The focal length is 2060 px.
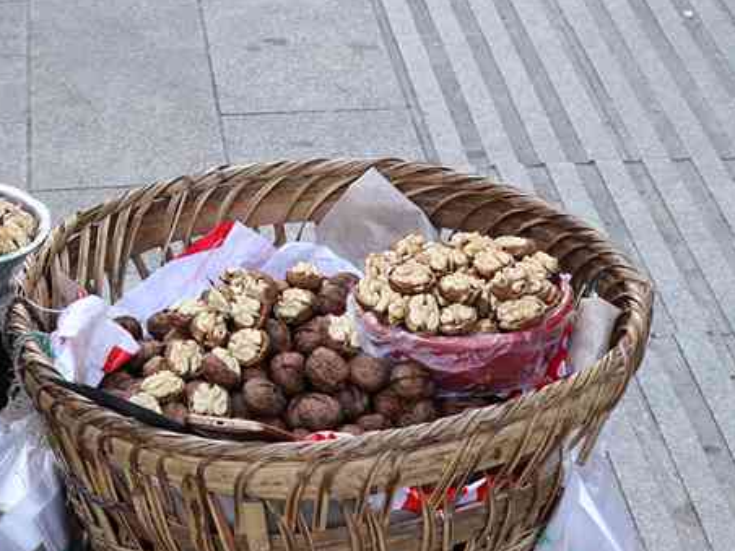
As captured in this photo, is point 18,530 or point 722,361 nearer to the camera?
point 18,530

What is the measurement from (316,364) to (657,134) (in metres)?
2.49

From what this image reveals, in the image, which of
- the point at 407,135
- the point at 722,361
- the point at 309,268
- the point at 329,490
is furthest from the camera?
the point at 407,135

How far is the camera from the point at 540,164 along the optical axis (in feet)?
15.4

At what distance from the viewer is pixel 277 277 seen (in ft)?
9.16

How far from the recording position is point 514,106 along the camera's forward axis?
195 inches

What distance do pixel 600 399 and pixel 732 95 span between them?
2807 millimetres

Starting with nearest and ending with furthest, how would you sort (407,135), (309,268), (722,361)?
(309,268) < (722,361) < (407,135)

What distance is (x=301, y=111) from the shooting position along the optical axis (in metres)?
4.91

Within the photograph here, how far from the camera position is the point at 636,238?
4420mm

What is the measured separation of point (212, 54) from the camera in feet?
17.1

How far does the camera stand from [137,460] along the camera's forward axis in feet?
7.40

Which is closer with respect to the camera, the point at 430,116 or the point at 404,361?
the point at 404,361

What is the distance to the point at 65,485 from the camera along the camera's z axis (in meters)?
2.51

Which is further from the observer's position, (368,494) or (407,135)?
(407,135)

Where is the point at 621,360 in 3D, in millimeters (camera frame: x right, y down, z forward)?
(285, 95, 2370)

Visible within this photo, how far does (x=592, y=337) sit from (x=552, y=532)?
257 millimetres

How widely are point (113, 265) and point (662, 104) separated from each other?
244cm

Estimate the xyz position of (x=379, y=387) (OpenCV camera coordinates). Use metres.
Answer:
(0.01, 0.13, 2.50)

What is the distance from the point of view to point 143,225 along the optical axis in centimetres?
287

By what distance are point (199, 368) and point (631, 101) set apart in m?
2.68

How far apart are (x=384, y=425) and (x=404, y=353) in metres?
0.10

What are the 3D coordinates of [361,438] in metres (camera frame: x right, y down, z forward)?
(-0.01, 0.17, 2.22)
